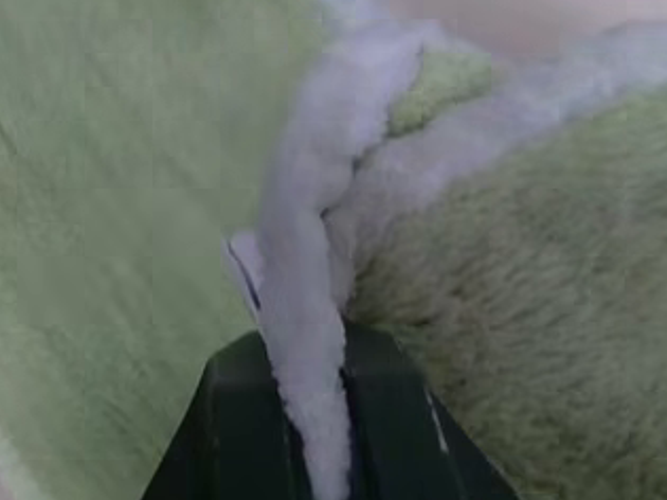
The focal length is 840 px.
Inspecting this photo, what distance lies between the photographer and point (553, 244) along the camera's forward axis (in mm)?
96

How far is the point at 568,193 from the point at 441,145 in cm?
1.5

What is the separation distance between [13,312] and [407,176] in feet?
0.185

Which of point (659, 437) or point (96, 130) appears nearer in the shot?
point (659, 437)

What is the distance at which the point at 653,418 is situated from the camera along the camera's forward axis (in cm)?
8.8

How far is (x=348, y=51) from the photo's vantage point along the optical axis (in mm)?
103

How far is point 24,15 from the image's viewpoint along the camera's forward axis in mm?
136

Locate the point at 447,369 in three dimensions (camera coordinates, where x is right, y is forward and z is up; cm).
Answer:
(1.2, 9.1, -1.3)

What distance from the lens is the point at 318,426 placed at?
0.069m

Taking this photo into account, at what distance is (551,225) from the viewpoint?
0.097m

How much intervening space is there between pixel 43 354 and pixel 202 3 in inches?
2.48

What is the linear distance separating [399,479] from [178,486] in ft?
0.056

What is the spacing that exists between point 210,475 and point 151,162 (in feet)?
0.221

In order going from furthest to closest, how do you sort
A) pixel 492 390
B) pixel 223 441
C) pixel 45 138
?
pixel 45 138, pixel 492 390, pixel 223 441

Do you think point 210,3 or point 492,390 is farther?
point 210,3

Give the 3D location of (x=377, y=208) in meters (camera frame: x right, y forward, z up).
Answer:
(0.005, 0.097, 0.005)

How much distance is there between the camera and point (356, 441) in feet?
0.225

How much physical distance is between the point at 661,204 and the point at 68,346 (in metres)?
0.074

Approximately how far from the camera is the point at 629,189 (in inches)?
3.87

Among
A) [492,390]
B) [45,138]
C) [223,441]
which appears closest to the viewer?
[223,441]

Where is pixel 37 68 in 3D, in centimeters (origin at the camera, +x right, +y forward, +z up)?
(-4.8, 13.2, 2.9)

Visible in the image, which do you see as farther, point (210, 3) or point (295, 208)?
point (210, 3)

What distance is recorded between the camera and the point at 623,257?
0.095 m
